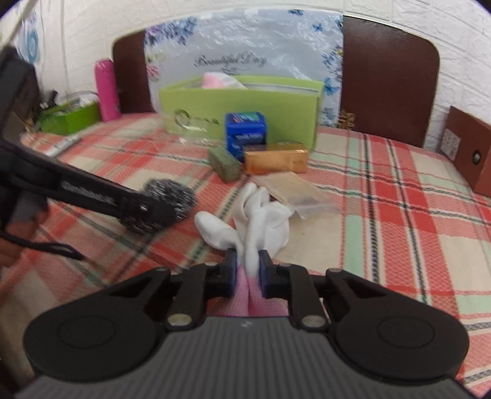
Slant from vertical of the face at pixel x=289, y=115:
0 degrees
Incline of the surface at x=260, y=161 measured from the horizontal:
81 degrees
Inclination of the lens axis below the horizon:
38 degrees
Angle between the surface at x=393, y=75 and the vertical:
3 degrees
